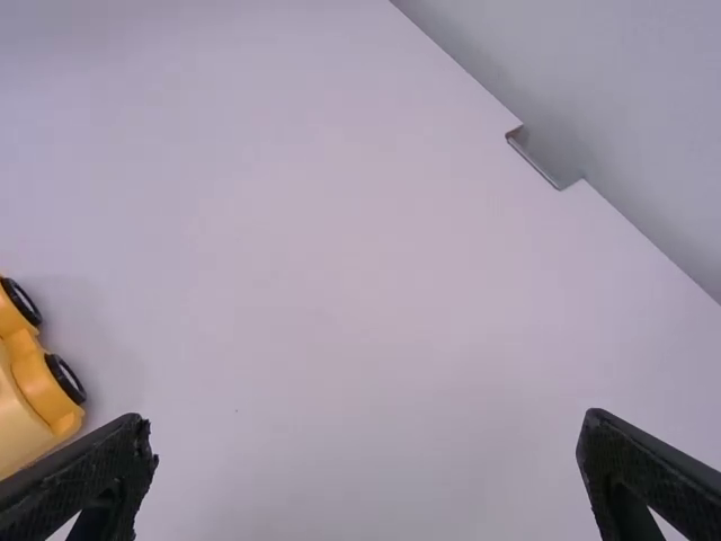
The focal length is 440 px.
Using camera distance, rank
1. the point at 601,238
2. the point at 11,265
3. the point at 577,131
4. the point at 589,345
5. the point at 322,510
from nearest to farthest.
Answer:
the point at 322,510 → the point at 11,265 → the point at 589,345 → the point at 601,238 → the point at 577,131

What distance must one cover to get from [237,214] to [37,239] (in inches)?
4.32

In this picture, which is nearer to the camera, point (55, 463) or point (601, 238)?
point (55, 463)

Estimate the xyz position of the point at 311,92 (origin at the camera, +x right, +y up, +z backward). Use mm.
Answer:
(-39, 141, -341)

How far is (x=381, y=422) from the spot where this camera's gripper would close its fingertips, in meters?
0.14

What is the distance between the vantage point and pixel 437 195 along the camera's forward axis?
31.3 cm

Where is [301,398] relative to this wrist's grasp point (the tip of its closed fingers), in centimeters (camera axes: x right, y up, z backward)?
(-3.2, -2.8, -13.3)

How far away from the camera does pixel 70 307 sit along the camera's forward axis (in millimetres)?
230

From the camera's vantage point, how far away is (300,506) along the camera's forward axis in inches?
8.03

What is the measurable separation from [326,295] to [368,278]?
2.9cm

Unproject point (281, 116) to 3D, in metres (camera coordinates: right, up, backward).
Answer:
(-0.059, 0.117, -0.323)

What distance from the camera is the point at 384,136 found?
33.2 cm

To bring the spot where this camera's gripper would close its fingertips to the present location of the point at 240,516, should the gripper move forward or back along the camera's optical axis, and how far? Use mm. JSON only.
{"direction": "forward", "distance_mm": 103}

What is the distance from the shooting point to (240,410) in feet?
0.72

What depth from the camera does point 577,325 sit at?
0.918ft

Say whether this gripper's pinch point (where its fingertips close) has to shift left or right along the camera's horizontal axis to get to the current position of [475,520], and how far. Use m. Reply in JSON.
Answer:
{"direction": "right", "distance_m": 0.055}

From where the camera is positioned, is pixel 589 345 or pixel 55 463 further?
pixel 589 345

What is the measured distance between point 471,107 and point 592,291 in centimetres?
17.9

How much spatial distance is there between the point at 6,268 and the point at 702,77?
16.93 inches

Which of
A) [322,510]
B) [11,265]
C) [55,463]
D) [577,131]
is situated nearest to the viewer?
[55,463]

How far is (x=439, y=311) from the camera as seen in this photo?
26.7 centimetres

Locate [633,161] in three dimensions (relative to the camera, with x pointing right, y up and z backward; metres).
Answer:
(0.208, 0.087, -0.336)

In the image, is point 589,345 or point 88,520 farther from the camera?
point 589,345

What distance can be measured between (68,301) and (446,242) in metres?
0.22

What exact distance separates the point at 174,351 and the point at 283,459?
0.259ft

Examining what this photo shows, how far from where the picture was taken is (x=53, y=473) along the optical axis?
68 millimetres

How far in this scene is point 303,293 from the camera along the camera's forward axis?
25.7 centimetres
